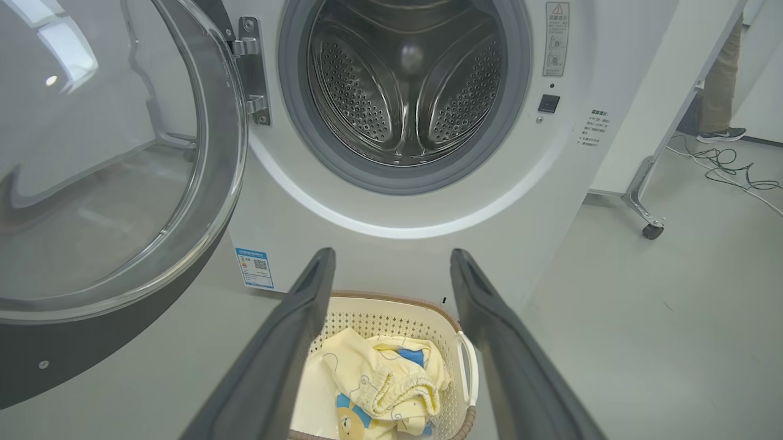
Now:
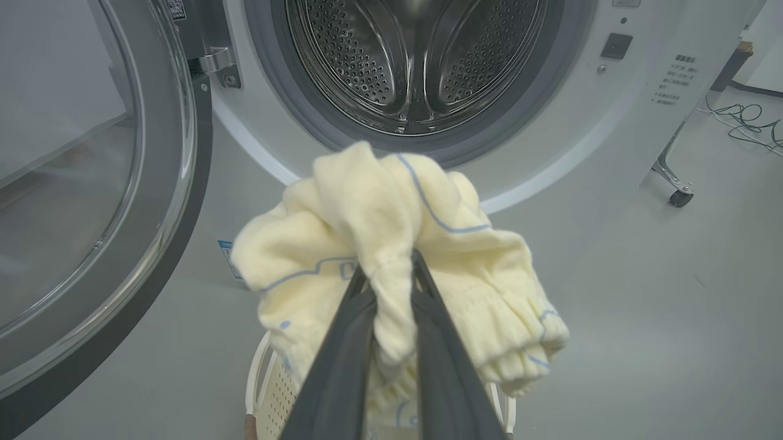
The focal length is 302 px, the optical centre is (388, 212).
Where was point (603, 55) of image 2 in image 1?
[539, 109]
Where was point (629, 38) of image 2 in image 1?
[557, 97]
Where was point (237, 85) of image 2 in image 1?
[267, 123]
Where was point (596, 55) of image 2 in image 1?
[534, 109]
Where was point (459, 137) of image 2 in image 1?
[436, 167]
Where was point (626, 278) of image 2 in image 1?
[596, 301]
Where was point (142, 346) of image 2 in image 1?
[158, 340]
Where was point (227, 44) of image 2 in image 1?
[263, 93]
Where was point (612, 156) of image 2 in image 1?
[554, 184]
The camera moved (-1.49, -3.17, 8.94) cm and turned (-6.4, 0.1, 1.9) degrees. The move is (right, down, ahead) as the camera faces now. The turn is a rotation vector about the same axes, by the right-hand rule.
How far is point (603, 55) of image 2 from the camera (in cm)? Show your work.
Match in image 1: (539, 109)
Lens distortion: too large to triangulate
Depth ≈ 27.6 cm
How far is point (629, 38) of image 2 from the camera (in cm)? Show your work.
Match in image 1: (557, 97)
Lens distortion: too large to triangulate
Depth ≈ 26.4 cm
